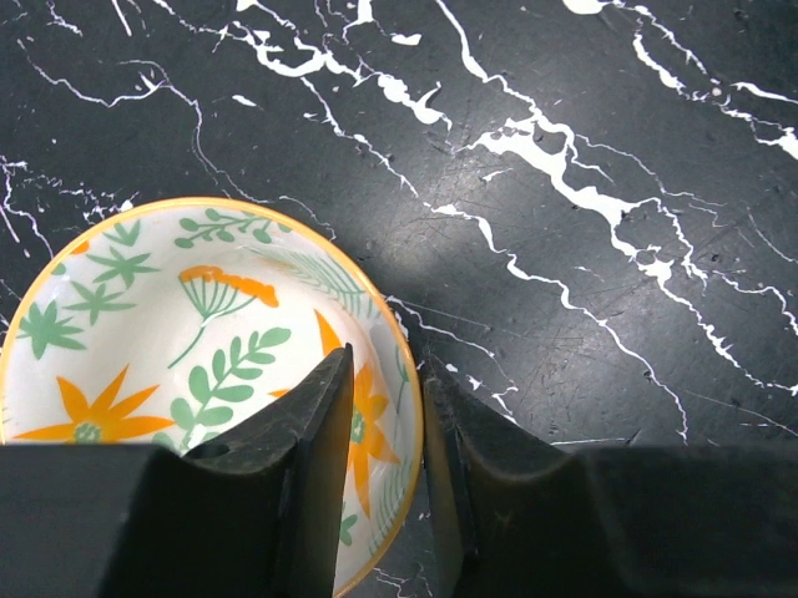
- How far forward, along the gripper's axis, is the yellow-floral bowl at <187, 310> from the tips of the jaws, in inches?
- 1 in
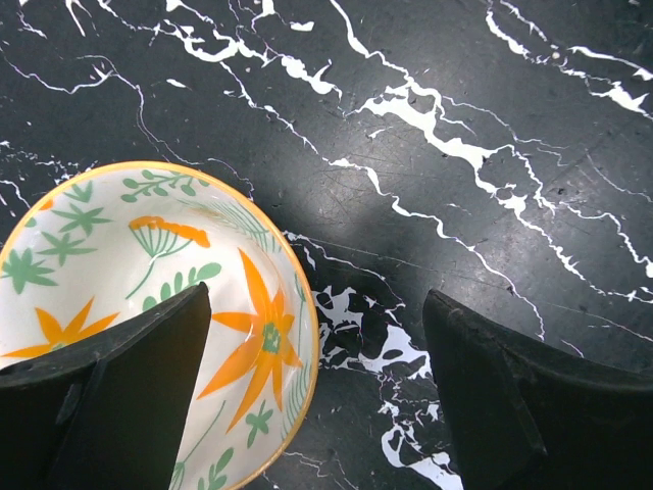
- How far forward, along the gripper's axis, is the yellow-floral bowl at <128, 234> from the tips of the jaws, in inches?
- 1 in
